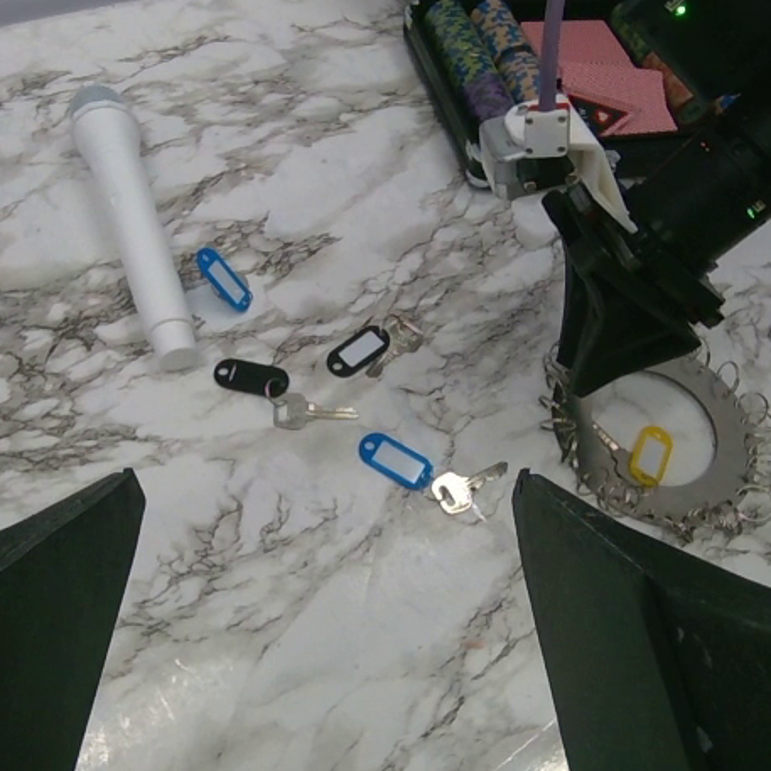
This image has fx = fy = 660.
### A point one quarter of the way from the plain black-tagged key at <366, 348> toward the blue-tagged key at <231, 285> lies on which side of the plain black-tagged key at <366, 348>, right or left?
left

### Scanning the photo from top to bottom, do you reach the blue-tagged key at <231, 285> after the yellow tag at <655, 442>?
no

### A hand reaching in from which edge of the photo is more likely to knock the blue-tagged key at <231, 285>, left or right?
left

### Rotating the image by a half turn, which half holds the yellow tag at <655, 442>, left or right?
left

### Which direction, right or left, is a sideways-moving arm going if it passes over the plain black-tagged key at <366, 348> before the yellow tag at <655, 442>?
right

